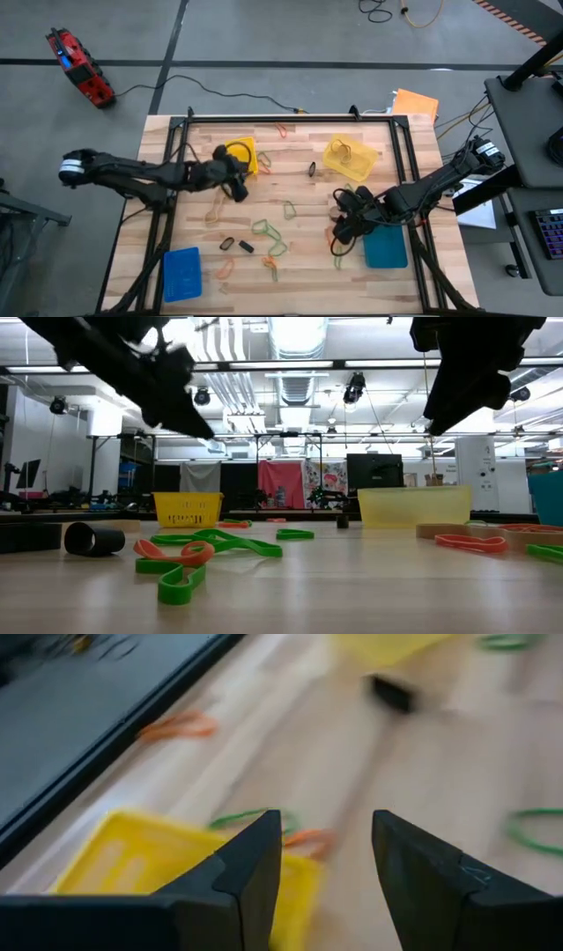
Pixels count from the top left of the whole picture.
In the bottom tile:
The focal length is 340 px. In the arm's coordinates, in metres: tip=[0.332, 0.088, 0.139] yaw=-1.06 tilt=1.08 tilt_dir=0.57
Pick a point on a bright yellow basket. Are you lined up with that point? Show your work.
Bright yellow basket: pixel (157, 861)
Going straight down, the gripper lands at: (338, 944)
Offset right in the image: about -0.129 m
Offset up in the image: about 0.055 m
Image right, in the arm's axes = (cos(yaw), sin(yaw)) = (cos(-1.06), sin(-1.06)) = (0.489, -0.872)
Image up, in the arm's axes = (-sin(yaw), cos(yaw)) = (0.872, 0.489)
Move = offset right * image right + offset up * image up = -0.129 * (0.489, -0.872) + 0.055 * (0.872, 0.489) = (-0.015, 0.139) m
New position = tip + move = (0.332, 0.088) + (-0.015, 0.139) = (0.317, 0.227) m
Length of the move = sqrt((-0.015)^2 + 0.139^2) = 0.140 m
Lined up (within 0.02 m)? 0.140 >= 0.02, so no
